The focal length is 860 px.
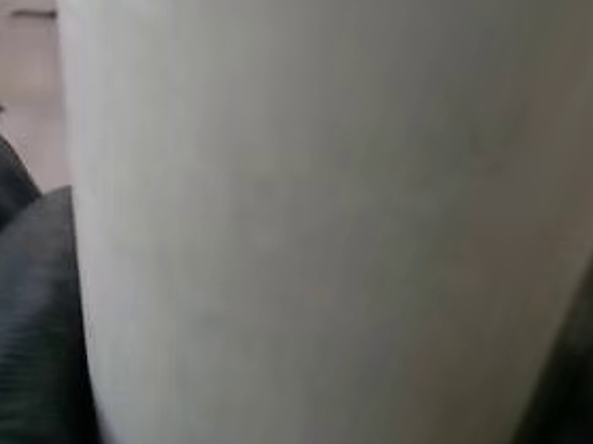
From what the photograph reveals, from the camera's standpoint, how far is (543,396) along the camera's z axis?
6.9cm

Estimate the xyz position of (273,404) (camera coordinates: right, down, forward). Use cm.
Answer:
(-0.2, 1.2, 6.0)

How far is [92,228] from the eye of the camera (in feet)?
0.197

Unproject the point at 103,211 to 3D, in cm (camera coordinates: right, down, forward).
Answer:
(-1.3, -0.1, 5.9)

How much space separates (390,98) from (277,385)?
20 millimetres

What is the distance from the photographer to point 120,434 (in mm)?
66

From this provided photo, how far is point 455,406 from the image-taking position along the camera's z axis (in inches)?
2.52

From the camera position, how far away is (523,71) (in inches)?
2.19

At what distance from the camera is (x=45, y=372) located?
6.3cm

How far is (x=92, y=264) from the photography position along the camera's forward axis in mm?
61

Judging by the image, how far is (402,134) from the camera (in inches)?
2.24

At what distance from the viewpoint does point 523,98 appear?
57 millimetres

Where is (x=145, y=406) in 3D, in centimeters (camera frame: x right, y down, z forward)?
(-1.1, 1.3, 6.3)

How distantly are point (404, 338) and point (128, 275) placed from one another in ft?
0.063

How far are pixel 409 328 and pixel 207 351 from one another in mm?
14
